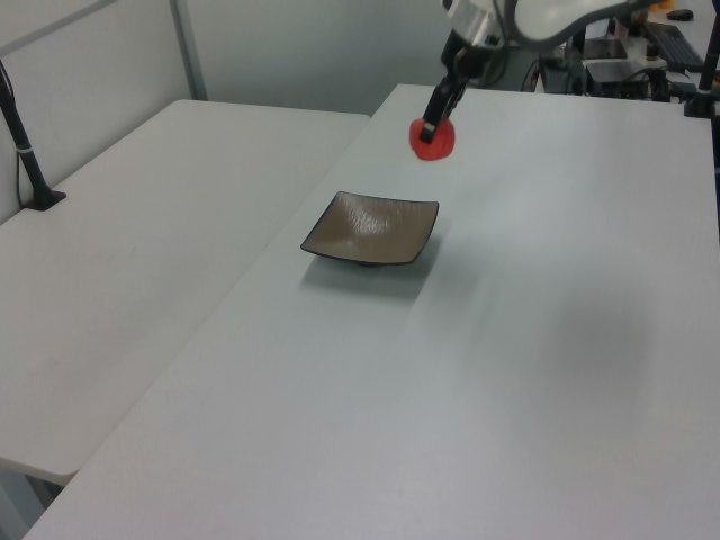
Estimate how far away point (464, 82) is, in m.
1.101
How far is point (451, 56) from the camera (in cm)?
104.5
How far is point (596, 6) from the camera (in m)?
0.848
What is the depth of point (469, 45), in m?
1.062
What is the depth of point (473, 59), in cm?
103.3
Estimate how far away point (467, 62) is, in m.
1.037
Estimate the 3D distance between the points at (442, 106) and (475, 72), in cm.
7.0
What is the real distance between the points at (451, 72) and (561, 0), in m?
0.231
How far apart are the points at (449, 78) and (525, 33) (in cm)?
18.8
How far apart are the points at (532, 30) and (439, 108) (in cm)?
21.5
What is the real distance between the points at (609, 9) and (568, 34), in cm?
5.5
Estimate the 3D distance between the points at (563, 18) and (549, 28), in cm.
2.0
